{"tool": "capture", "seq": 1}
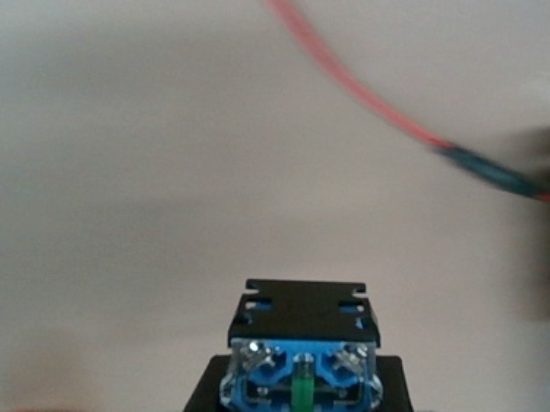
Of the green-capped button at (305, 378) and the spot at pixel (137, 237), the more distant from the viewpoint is the spot at pixel (137, 237).
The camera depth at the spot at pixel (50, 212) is 12 inches.
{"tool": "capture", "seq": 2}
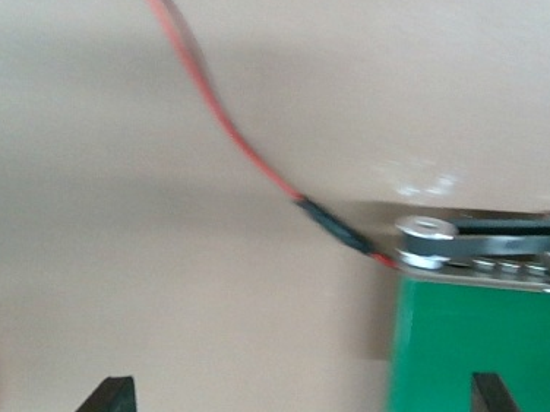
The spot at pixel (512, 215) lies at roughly 14 inches from the camera.
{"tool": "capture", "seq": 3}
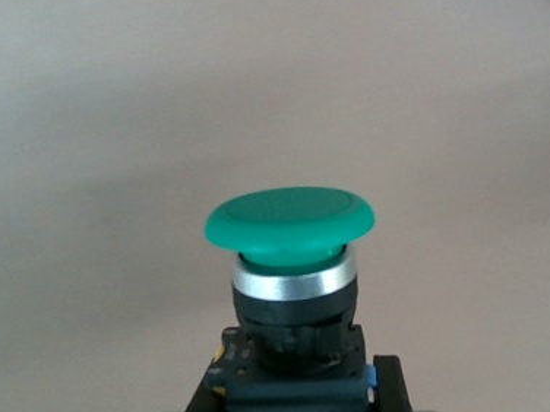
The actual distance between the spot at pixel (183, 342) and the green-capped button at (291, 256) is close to 9 inches.
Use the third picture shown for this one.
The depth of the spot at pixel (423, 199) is 12 inches.
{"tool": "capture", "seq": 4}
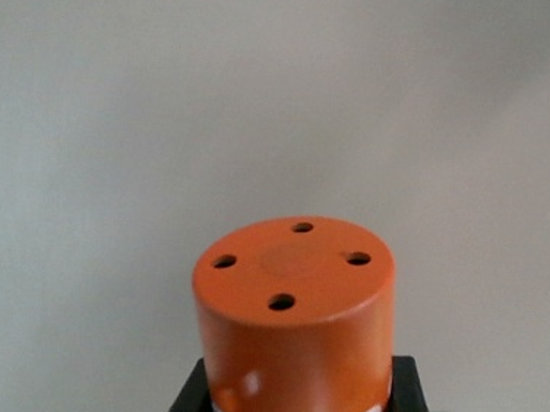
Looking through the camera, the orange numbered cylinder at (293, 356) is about 4 inches away.
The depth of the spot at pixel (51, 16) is 10 inches.
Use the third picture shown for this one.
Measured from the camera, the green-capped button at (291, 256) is 5 inches away.
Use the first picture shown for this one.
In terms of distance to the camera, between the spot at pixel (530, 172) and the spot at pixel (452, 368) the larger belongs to the spot at pixel (452, 368).
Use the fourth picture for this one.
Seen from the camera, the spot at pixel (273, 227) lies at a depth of 6 inches.
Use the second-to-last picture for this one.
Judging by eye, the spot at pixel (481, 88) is 11 inches from the camera.
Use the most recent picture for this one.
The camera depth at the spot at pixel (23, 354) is 13 inches.
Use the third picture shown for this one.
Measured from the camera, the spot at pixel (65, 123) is 12 inches away.
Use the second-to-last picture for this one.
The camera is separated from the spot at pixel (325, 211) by 5 inches.
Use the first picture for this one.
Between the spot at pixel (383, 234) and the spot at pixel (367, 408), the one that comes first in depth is the spot at pixel (367, 408).
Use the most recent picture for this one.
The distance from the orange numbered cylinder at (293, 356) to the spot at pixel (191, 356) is 10 inches.
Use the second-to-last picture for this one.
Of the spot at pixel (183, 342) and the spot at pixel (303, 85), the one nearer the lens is the spot at pixel (303, 85).
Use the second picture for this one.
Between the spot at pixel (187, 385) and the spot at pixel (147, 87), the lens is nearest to the spot at pixel (147, 87).
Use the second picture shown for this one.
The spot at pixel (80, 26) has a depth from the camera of 14 inches.
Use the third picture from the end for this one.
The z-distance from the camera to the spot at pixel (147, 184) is 15 inches.
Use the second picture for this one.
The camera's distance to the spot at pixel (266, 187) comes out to 14 inches.
